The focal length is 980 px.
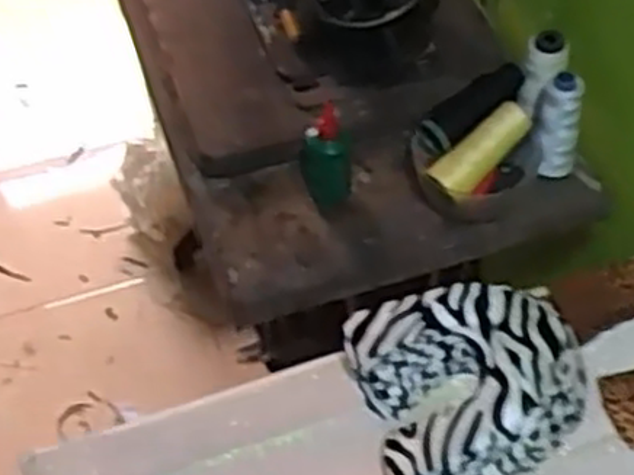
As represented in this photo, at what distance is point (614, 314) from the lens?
2.750ft

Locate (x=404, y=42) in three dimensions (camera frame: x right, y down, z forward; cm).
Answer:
(9.7, -21.4, 107.5)

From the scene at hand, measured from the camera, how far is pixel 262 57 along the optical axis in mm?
1095

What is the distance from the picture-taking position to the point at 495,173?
940 mm

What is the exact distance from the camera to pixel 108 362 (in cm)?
168.9

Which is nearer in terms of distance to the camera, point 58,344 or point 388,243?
point 388,243

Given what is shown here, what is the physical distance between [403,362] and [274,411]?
0.365 ft

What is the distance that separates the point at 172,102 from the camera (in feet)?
3.431

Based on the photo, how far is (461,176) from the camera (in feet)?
2.991

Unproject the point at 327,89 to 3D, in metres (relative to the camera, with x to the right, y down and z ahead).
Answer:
(0.012, -0.155, 1.026)

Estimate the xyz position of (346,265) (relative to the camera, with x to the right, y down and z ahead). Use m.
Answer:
(0.028, 0.026, 0.913)

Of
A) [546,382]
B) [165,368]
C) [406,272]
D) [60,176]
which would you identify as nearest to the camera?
[546,382]

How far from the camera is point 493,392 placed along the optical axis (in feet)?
2.409

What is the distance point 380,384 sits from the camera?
78.2cm

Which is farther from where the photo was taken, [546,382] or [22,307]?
[22,307]

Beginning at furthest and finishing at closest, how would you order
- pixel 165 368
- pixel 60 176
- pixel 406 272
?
1. pixel 60 176
2. pixel 165 368
3. pixel 406 272

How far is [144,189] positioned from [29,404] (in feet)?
1.371

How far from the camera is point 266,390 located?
0.801 metres

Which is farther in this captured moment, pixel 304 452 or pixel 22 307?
pixel 22 307

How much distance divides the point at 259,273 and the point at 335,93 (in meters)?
0.227

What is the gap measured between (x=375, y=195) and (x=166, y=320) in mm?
875

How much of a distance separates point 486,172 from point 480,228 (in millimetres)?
55

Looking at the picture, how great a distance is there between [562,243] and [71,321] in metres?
1.064
